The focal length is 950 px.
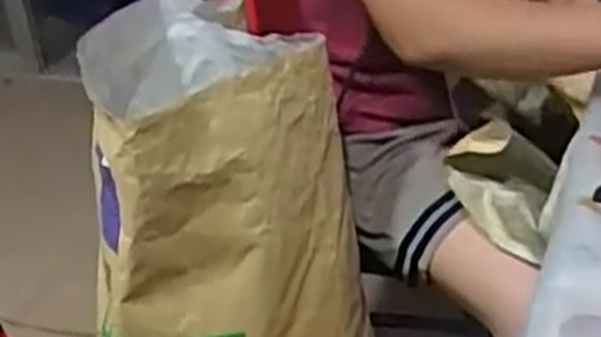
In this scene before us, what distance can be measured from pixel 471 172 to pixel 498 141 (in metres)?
0.066

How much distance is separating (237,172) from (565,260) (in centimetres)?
30.0

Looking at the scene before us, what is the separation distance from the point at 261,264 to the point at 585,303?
33.3 cm

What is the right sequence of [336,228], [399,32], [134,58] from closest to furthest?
1. [399,32]
2. [336,228]
3. [134,58]

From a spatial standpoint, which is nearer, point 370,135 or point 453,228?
point 453,228

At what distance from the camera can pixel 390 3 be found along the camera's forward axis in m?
0.825

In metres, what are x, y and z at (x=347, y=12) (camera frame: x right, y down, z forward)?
(0.047, -0.155, 0.954)

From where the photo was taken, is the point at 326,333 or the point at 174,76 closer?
the point at 326,333

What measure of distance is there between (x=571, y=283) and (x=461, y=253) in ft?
0.888

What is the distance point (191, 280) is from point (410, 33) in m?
0.294

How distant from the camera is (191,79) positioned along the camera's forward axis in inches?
44.84

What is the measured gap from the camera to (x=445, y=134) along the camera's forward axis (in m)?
0.977

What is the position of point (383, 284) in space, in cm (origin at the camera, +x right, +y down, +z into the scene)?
(10.1, 14.1, 114.7)

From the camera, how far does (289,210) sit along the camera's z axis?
0.856 metres

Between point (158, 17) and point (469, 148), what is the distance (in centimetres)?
40.1

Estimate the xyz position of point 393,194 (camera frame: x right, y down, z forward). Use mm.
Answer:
(97, 27, 993)

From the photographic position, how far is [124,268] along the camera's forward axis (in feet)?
2.758

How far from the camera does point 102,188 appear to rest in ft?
2.764

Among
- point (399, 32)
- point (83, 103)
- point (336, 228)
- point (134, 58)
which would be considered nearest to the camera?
point (399, 32)

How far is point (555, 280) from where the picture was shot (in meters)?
0.646

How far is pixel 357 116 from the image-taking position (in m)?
1.014

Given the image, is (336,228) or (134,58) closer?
(336,228)

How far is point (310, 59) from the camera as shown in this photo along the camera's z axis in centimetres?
85.5
